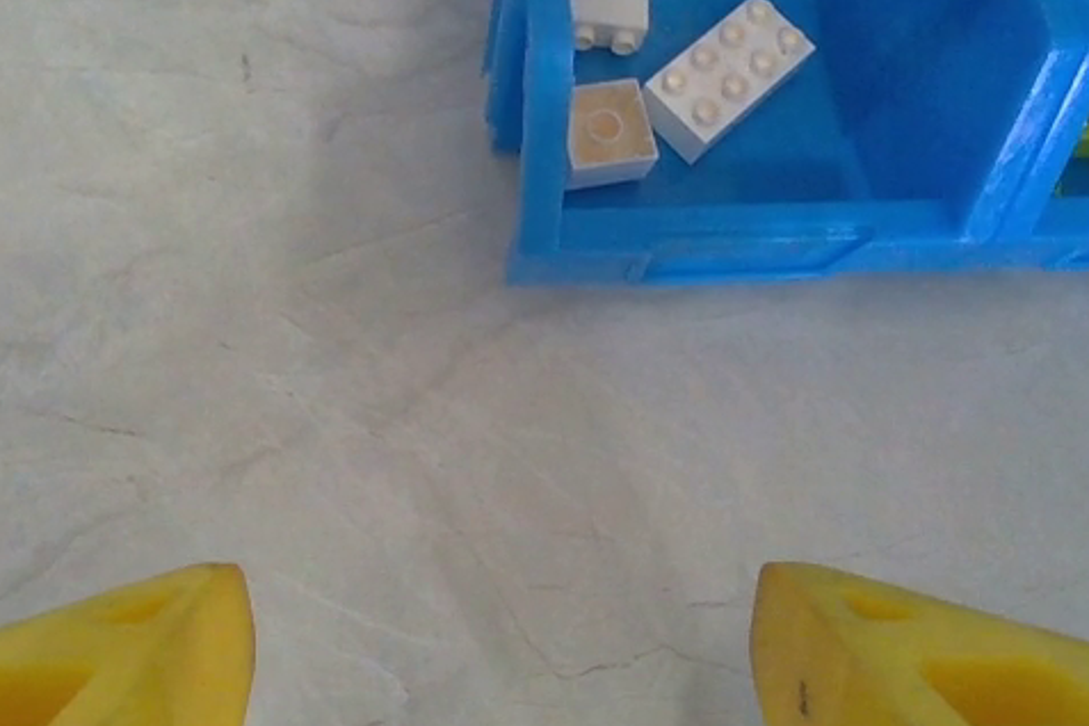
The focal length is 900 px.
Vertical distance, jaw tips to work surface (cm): 20.4
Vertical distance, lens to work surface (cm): 30.3
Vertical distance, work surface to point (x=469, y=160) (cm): 0.0
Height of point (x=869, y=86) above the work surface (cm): 2.5
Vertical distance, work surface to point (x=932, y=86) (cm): 5.9
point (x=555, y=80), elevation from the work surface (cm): 10.3
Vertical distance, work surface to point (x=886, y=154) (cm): 2.7
